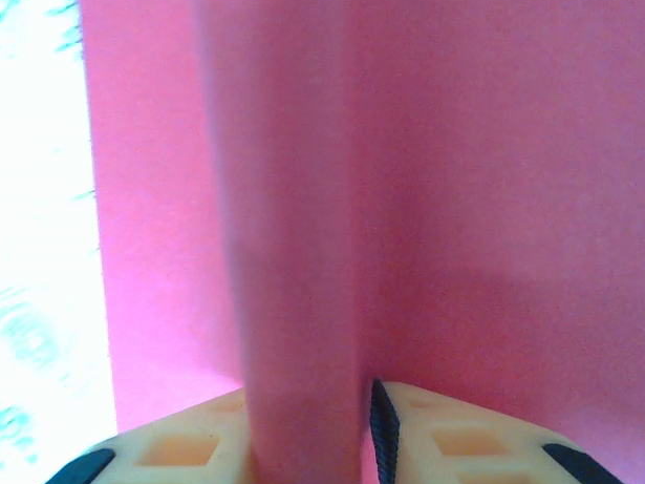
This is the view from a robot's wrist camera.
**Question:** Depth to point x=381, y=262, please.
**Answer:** ~8.6 cm

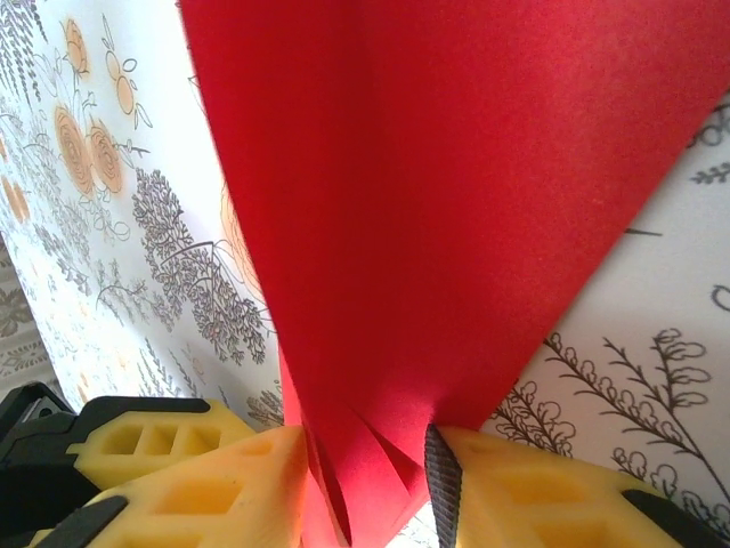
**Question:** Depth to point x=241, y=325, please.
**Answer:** ~14.0 cm

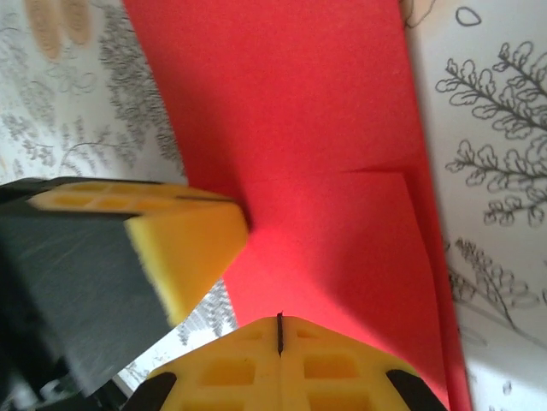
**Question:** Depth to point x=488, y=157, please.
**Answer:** ~6.6 cm

